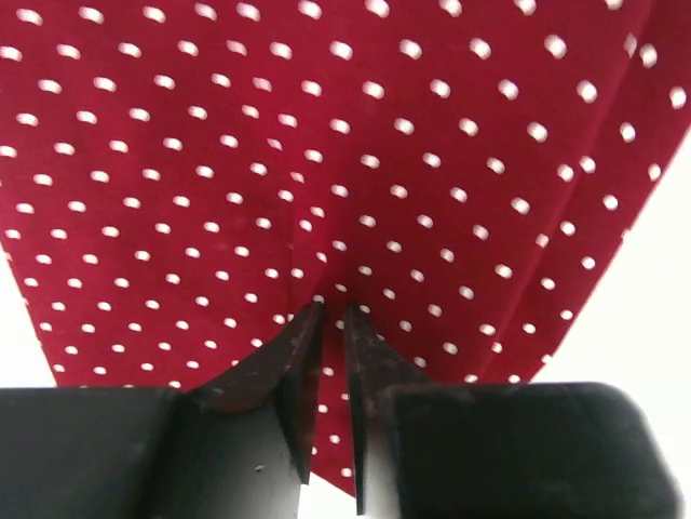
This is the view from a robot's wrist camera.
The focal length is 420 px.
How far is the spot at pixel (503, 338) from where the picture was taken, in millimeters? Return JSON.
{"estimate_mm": 143}

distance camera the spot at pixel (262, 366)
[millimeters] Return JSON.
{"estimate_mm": 90}

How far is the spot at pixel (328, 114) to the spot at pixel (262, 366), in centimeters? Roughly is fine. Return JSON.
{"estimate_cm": 7}

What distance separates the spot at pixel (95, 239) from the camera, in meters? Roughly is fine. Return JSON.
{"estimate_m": 0.14}

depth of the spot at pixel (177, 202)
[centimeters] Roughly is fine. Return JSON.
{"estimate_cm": 13}

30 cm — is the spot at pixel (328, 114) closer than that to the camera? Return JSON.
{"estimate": true}

